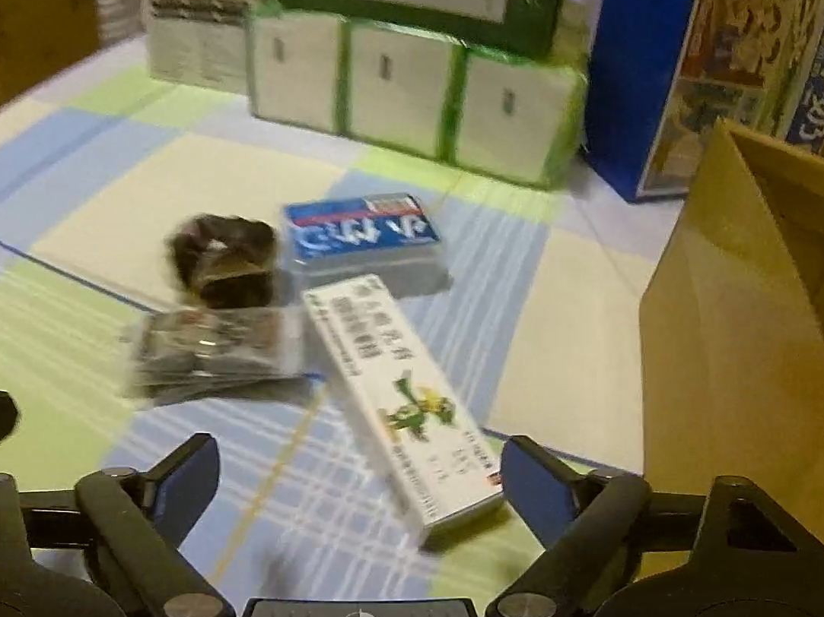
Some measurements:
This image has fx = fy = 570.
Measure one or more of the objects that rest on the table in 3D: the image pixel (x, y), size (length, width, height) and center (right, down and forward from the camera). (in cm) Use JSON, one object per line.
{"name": "clear plastic packet", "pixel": [181, 354], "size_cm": [8.0, 3.5, 2.1], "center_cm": [-9.0, 2.3, 25.2]}

